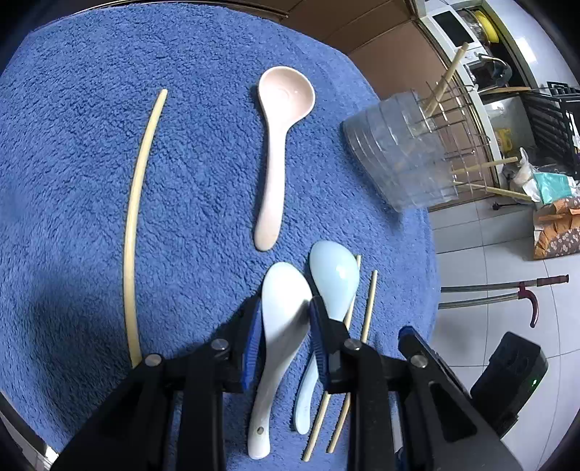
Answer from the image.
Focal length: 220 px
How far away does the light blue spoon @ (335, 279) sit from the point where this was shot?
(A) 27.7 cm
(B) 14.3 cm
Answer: B
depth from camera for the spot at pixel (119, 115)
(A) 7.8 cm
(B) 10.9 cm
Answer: A
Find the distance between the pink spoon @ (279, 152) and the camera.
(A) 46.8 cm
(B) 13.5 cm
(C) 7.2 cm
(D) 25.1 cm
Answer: B
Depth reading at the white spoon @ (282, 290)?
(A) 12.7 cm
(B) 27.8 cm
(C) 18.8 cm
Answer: A
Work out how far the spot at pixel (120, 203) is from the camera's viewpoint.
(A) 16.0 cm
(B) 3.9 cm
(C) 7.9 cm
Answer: C
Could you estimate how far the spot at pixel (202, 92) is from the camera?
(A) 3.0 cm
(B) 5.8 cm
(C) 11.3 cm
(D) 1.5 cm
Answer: C
